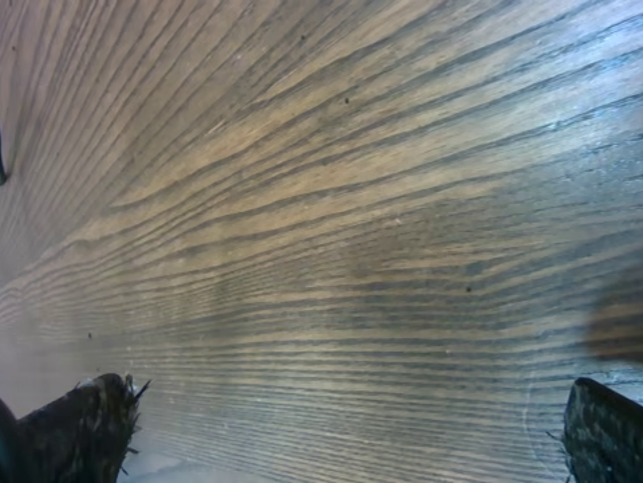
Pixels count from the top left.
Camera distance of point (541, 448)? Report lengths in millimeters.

119 millimeters

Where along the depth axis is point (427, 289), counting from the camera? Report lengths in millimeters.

130 millimeters

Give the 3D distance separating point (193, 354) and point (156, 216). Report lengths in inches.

3.0 inches

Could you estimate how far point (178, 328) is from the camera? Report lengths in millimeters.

241 millimeters

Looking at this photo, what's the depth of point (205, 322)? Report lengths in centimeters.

22.1 centimeters

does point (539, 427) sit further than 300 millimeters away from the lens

nope

